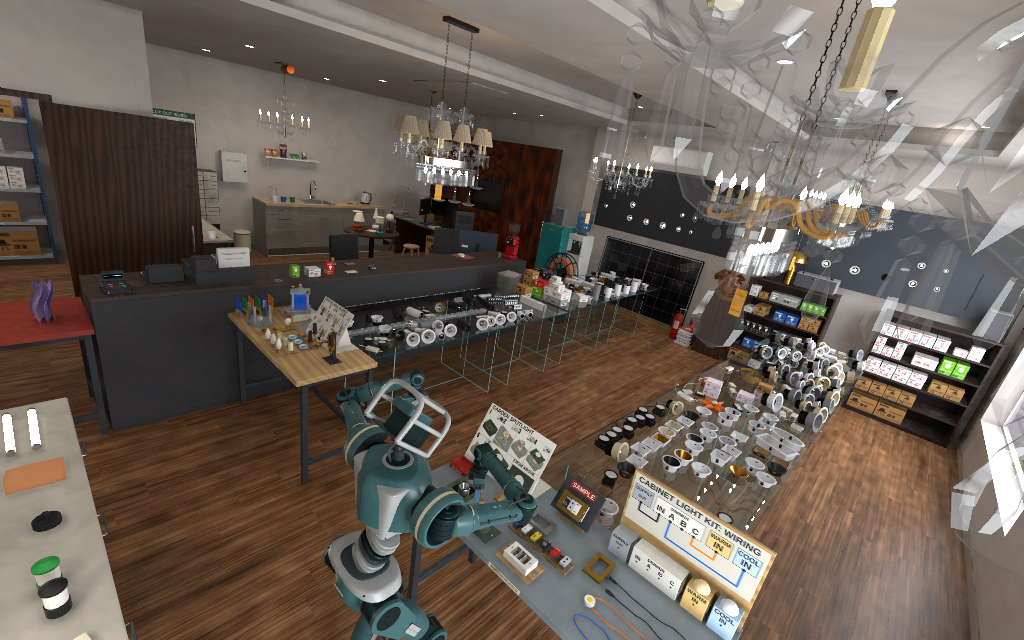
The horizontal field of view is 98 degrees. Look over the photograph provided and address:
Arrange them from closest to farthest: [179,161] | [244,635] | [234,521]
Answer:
[244,635], [234,521], [179,161]

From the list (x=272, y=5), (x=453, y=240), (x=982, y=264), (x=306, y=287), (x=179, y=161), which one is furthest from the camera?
(x=453, y=240)

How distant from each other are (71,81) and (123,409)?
9.027ft

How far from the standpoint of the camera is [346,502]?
2909mm

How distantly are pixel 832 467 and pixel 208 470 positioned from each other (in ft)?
16.943

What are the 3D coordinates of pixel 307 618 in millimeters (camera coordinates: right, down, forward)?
(-997, 1456, 2193)

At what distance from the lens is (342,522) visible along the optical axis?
2.757 m

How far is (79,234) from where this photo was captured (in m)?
3.948

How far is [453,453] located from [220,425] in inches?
70.04

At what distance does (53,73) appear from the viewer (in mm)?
3578

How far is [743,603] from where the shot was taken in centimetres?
157.0

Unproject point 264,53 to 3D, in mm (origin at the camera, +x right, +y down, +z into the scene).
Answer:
(-2870, -3090, 5214)

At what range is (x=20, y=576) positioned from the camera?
135.1 centimetres

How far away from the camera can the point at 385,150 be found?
911.2cm

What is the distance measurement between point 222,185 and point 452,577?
7422 mm

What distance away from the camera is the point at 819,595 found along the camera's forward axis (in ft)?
9.179

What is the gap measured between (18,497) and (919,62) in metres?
4.826

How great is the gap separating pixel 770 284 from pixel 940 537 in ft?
11.270

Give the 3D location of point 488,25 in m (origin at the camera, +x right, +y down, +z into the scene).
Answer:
(-0.131, -1.644, 2.510)

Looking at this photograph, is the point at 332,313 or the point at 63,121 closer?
the point at 332,313

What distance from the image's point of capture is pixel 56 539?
1.477m

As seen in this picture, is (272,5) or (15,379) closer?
(272,5)
